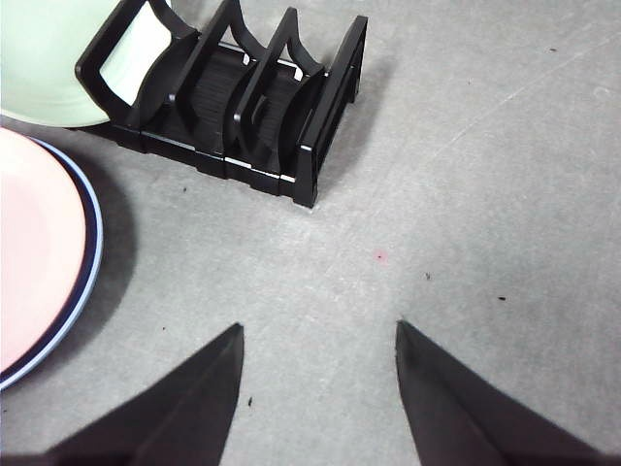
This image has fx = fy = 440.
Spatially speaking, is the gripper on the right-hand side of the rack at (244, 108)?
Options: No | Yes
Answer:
Yes
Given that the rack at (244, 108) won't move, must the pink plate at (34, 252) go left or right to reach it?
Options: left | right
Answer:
right
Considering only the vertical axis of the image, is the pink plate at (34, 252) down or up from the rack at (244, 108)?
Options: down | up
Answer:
down
